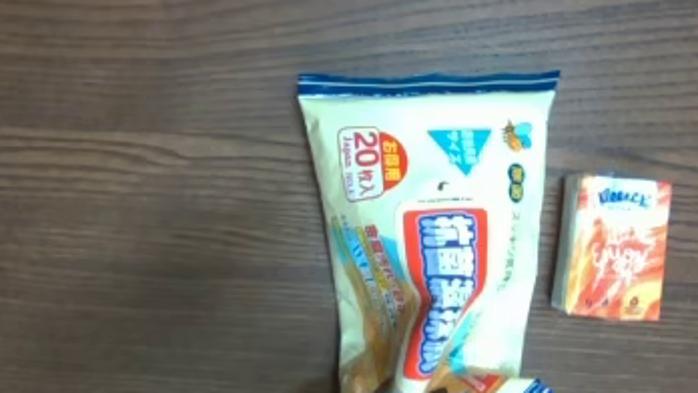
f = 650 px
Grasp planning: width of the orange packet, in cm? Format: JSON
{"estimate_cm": 5.3}
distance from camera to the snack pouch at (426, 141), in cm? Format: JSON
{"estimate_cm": 32.7}
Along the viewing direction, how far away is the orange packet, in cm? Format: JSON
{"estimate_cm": 34.0}
